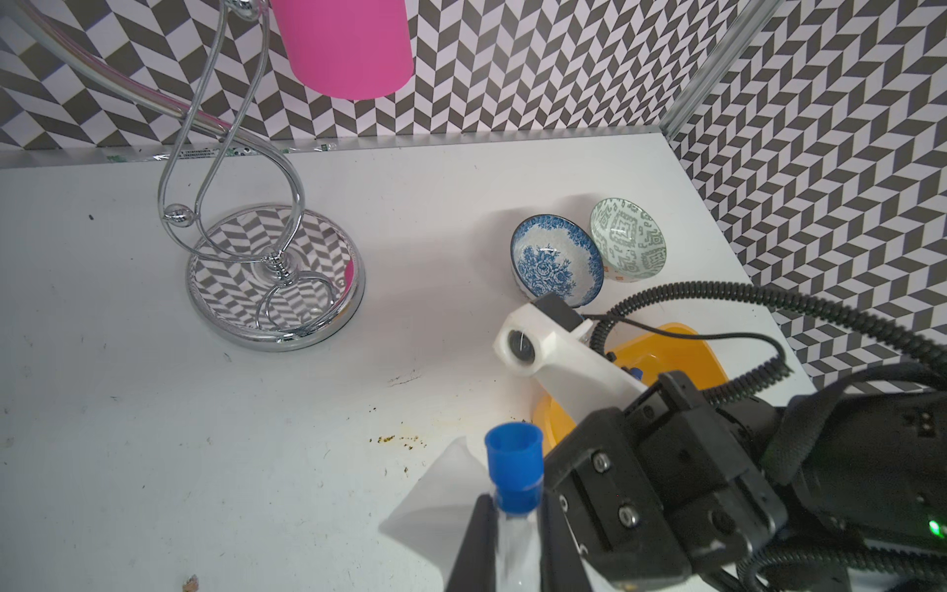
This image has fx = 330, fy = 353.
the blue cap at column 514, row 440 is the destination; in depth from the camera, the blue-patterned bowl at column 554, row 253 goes closer
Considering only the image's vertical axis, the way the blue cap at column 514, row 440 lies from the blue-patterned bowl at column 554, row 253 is down.
